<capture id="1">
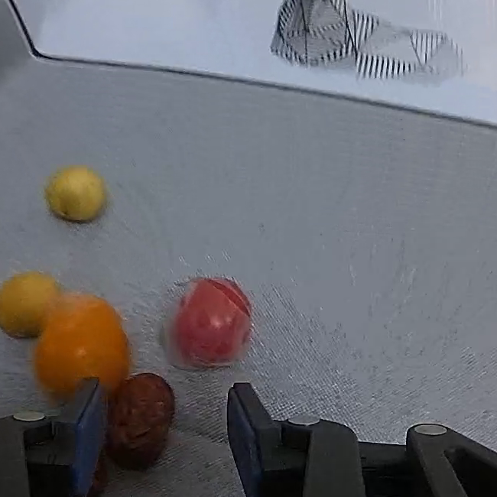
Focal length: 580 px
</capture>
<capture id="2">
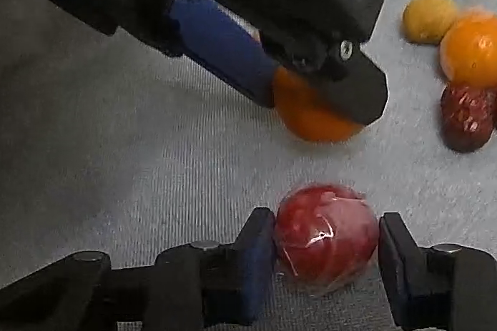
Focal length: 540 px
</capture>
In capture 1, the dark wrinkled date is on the left.
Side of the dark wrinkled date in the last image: right.
